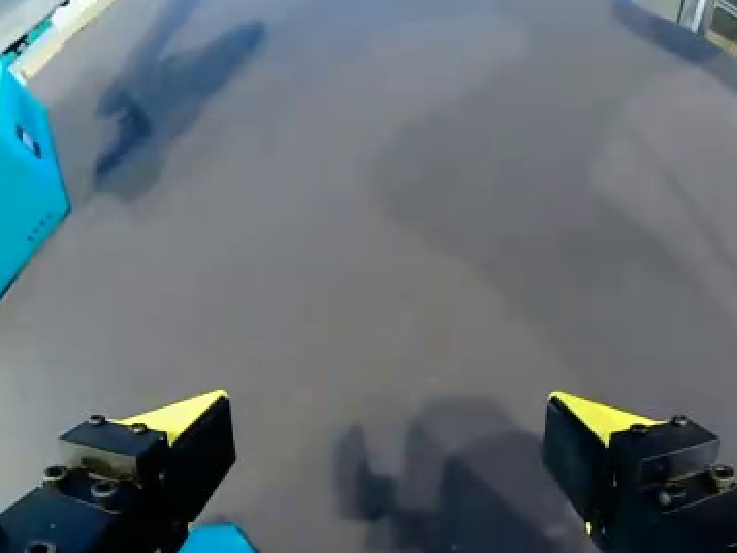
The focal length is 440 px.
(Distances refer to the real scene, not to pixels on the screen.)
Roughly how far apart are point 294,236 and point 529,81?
0.251 meters

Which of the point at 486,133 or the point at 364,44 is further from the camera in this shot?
the point at 364,44

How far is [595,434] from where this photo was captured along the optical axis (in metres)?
0.080

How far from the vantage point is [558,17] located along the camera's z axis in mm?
380

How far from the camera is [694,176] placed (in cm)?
27.3

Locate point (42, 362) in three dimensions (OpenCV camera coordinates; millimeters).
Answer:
(-341, 98, 358)

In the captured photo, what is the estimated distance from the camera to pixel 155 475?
7.3cm

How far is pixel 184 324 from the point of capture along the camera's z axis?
332 mm

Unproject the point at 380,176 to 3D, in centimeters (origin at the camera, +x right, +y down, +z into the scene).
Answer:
(1.0, -8.0, 34.5)

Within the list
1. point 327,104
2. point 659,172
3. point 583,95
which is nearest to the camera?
point 659,172

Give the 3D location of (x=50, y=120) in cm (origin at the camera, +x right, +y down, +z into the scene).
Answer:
(-56.1, -25.2, 57.7)

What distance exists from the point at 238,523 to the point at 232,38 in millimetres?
555

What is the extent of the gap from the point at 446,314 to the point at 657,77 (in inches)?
12.21

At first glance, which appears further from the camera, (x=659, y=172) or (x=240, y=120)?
(x=240, y=120)

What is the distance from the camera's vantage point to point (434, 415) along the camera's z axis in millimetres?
260

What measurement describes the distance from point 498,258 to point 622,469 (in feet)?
0.768

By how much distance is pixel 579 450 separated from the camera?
8.6cm

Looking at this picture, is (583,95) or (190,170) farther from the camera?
(190,170)

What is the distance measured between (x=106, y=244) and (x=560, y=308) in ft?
1.387

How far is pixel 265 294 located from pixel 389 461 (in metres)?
0.152

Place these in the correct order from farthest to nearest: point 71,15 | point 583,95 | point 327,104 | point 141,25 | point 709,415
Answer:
point 71,15 > point 141,25 > point 327,104 > point 583,95 > point 709,415

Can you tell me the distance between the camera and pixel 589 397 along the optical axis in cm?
23.9

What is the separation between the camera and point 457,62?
1.250 feet
